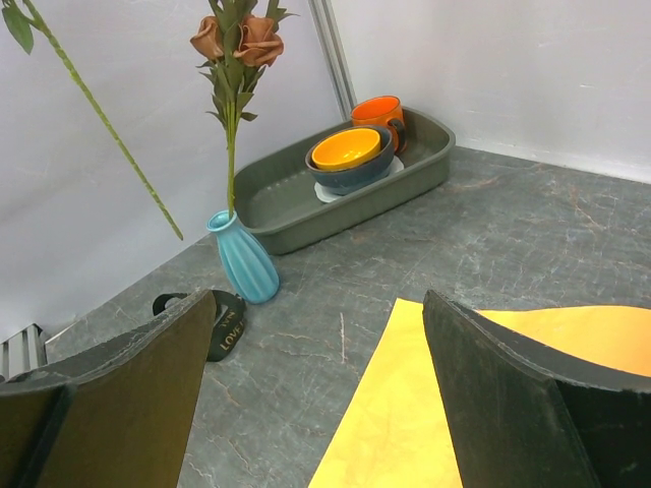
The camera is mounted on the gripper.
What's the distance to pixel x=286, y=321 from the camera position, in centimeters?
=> 48.3 cm
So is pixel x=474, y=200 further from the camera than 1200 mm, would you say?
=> no
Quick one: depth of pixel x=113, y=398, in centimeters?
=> 7.8 cm
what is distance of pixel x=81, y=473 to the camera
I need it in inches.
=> 2.7 in
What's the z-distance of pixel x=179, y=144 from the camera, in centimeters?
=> 70.0 cm
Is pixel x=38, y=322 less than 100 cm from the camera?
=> yes
